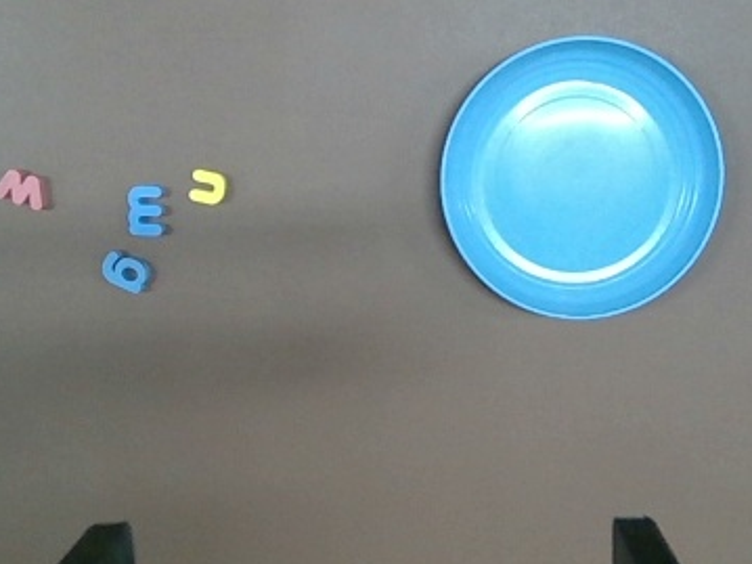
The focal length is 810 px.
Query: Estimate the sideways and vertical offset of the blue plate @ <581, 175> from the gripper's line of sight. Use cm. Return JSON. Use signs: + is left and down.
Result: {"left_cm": -12.3, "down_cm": -5.5}
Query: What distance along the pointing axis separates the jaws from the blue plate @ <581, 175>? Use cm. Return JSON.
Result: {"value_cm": 42.3}
